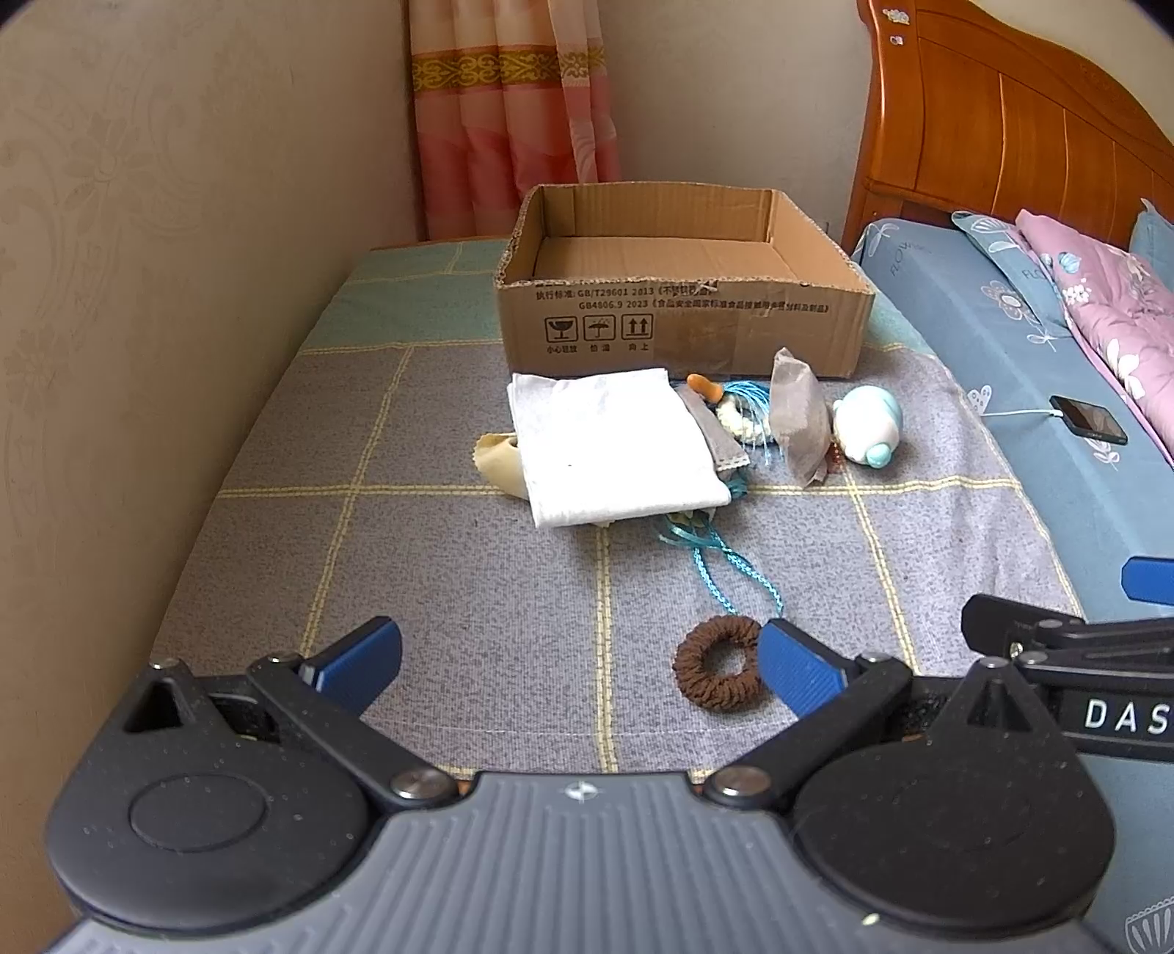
[request] Would the claim that the white cloth seen at (609, 448) is larger than the blue-white plush toy be incorrect for the real objects?
[reply] no
[request] Could the robot's hand more easily wrap fully around the white cloth seen at (609, 448) than around the blue-white plush toy?
[reply] no
